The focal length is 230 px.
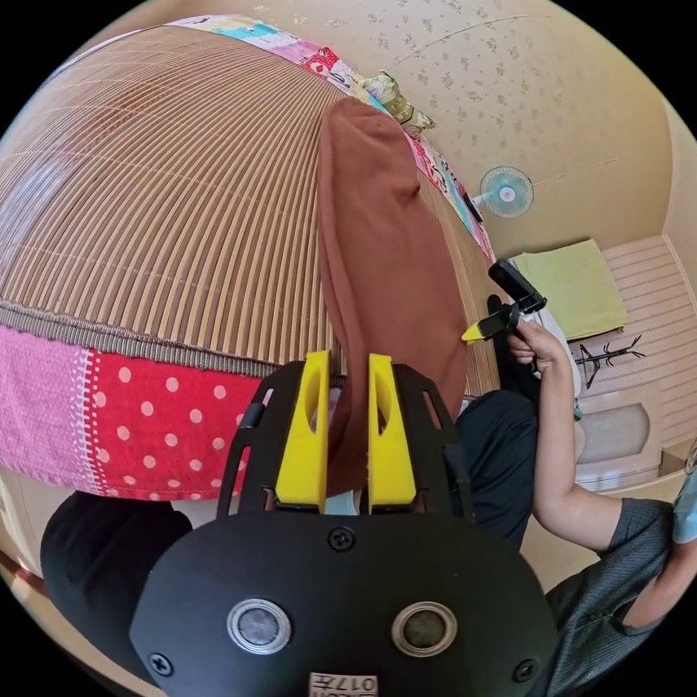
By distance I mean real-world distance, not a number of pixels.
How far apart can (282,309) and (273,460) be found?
5.90 inches

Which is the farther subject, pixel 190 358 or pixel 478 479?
pixel 478 479

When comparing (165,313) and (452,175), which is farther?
(452,175)

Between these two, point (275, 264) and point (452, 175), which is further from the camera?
point (452, 175)

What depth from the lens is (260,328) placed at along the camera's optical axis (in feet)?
0.580

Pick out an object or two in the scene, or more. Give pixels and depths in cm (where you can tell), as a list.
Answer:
- small fan (506, 191): 119.1 cm
- bamboo mat (162, 205)
- brown pants (373, 238)
- coat stand (605, 357)
- person (610, 531)
- cabinet (572, 287)

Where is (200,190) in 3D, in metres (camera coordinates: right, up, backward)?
(-0.143, 0.154, -0.164)

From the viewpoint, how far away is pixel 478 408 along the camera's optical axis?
0.427 m

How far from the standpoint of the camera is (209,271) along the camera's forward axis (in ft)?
0.522

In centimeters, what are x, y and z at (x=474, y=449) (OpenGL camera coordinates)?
(24.4, -19.3, -37.6)

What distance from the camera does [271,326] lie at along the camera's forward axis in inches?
7.23

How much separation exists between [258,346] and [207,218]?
0.422 ft

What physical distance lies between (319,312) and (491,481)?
1.374ft

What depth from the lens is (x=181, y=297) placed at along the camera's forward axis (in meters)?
0.141

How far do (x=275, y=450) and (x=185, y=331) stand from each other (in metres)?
0.121

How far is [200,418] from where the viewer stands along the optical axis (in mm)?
136

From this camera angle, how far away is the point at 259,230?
19.8cm

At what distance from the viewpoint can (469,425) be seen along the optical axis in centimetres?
41.0
